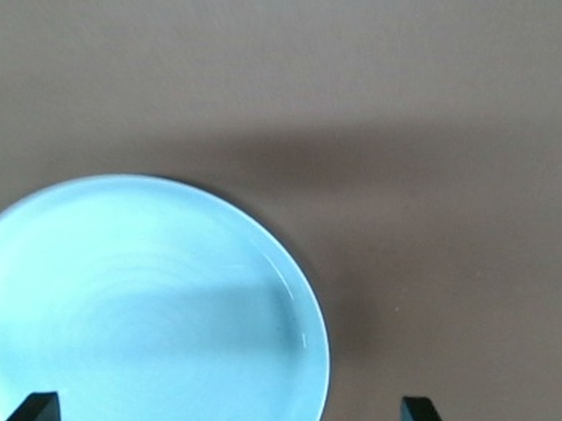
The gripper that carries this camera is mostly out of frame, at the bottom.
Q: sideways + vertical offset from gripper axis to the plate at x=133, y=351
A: 0.059m to the left / 0.031m down
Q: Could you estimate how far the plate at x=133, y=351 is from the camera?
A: about 0.292m
